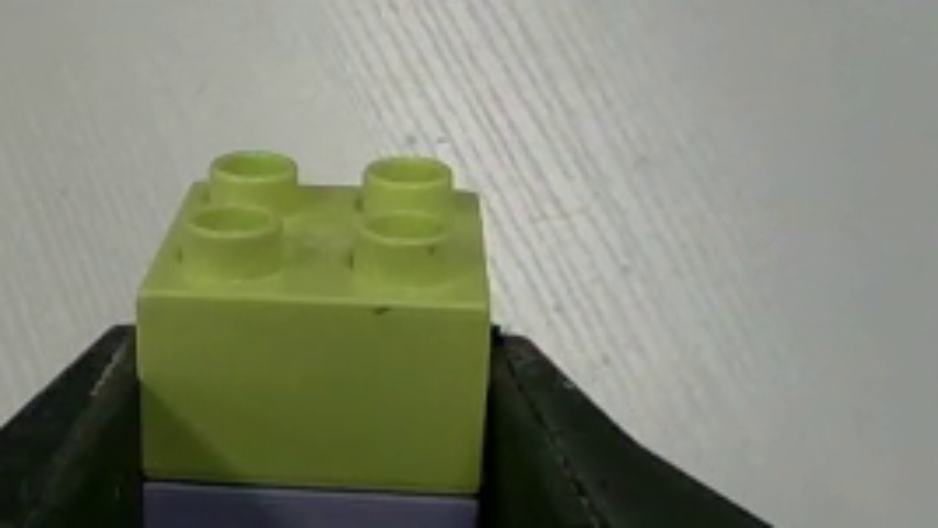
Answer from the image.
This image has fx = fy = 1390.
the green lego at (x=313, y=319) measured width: 0.031 m
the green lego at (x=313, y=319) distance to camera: 0.122 m
